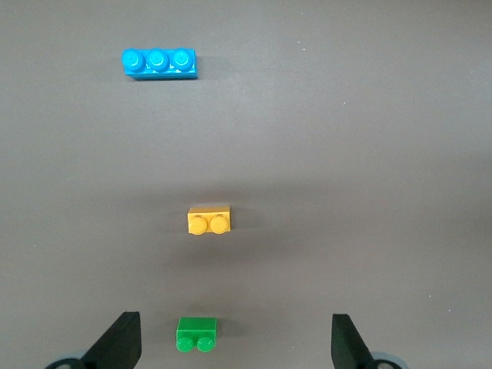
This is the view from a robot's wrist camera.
Right now, the block seen at [157, 64] is 37 centimetres from the gripper tips.
To bring the fingertips to the green brick, the gripper must move 9 centimetres left, 19 centimetres down and 34 centimetres forward.
